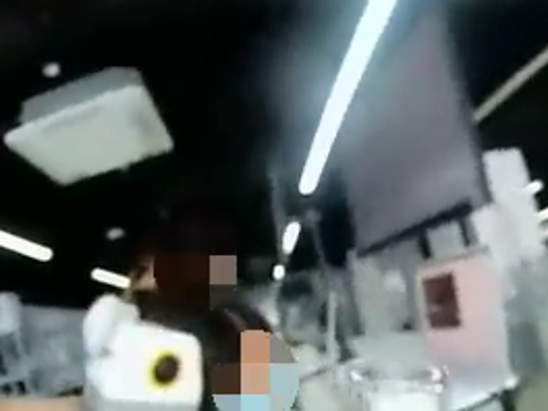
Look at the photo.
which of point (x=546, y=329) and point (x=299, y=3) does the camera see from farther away point (x=546, y=329)
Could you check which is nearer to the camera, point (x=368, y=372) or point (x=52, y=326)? point (x=368, y=372)
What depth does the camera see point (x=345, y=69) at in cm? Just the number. 272
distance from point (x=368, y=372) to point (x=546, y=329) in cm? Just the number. 386
